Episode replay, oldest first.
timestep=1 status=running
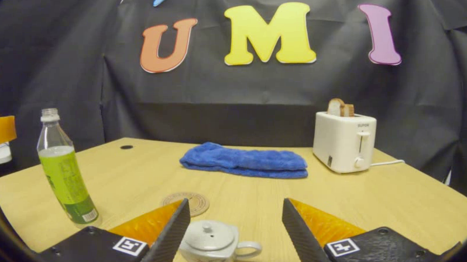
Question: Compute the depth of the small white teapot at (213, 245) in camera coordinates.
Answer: ~131 millimetres

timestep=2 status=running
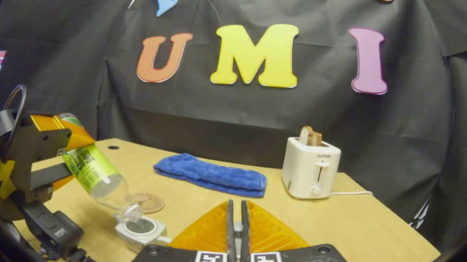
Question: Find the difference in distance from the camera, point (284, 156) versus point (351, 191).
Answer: ~208 millimetres

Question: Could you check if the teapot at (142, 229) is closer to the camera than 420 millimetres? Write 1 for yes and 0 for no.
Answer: 1

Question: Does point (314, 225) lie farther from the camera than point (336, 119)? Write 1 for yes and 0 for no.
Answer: 0

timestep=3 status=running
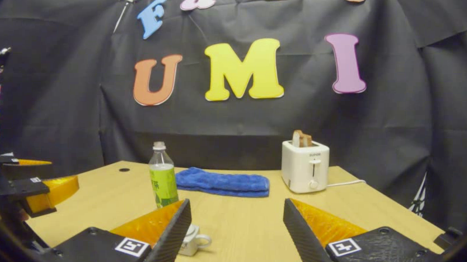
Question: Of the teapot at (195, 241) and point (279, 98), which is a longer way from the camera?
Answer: point (279, 98)

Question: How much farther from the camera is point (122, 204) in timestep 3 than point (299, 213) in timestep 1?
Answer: 339 millimetres

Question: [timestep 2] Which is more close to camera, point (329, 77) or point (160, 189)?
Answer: point (160, 189)

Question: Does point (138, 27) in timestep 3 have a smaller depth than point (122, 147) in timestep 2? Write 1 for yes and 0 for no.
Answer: 0

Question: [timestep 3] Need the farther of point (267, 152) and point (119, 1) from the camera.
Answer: point (119, 1)

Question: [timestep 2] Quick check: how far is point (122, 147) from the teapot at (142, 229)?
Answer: ~756 millimetres

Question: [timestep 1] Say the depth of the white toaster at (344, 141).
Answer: ~408 millimetres

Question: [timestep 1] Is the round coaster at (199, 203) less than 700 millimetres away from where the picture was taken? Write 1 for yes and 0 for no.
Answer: 1

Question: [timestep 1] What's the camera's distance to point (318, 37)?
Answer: ~558 millimetres

